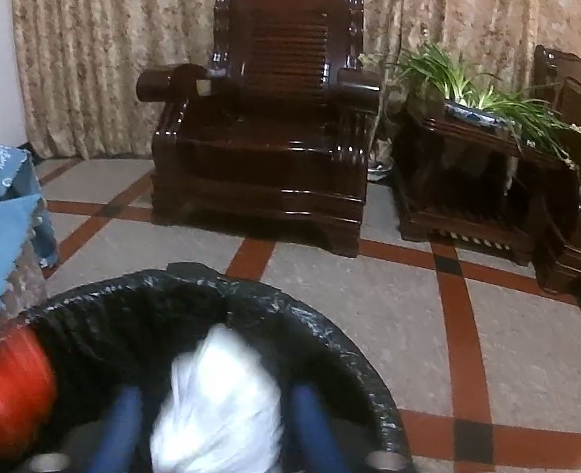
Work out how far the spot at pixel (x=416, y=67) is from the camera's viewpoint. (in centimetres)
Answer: 139.1 cm
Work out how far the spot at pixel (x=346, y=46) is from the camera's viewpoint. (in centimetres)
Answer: 151.7 cm
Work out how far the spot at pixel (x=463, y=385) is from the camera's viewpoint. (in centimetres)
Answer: 84.9 cm
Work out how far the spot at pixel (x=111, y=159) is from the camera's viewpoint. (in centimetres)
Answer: 212.8 cm
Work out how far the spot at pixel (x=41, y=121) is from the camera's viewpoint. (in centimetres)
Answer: 210.0 cm
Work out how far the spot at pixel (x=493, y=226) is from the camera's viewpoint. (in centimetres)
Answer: 136.5 cm
